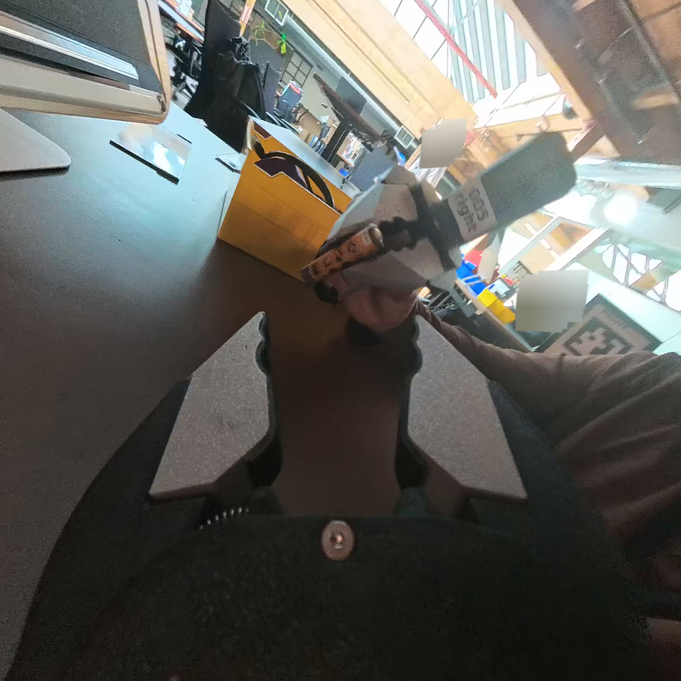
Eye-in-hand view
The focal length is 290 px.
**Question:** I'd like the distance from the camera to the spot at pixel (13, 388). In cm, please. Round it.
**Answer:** Somewhere near 13 cm.

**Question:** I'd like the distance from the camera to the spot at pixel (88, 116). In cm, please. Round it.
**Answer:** Somewhere near 18 cm.

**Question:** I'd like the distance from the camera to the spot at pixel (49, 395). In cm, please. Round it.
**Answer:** Somewhere near 13 cm.

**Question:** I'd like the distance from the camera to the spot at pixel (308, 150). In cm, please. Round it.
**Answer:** Somewhere near 213 cm.

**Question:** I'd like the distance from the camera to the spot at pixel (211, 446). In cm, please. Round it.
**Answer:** Somewhere near 7 cm.

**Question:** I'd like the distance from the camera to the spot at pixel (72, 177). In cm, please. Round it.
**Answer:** Somewhere near 25 cm.

